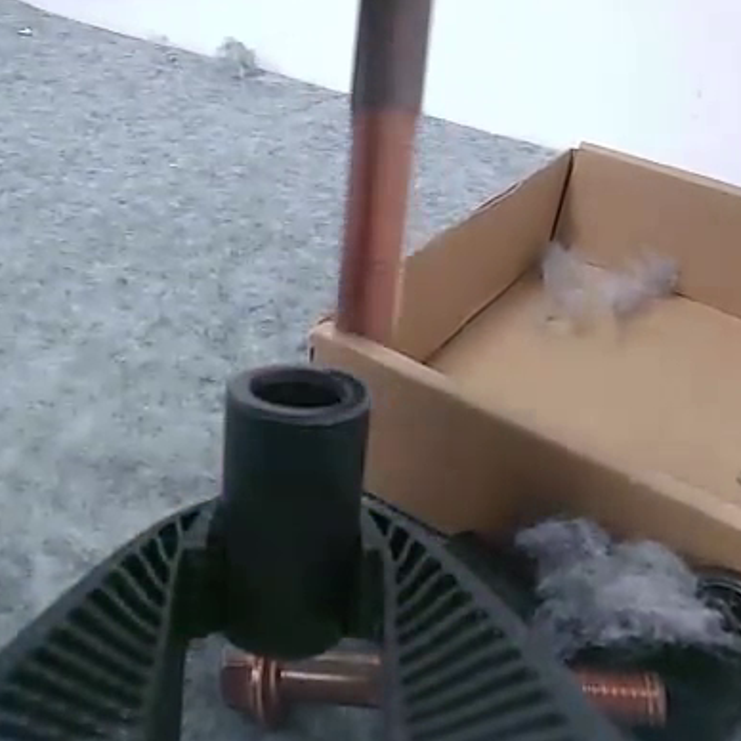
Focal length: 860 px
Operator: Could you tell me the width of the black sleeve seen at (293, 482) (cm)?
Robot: 1.9 cm.
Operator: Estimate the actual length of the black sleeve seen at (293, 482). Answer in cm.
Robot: 4.0 cm.
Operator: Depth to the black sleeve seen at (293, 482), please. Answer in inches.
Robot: 4.2 in.
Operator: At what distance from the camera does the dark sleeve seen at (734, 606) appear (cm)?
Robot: 14.7 cm.
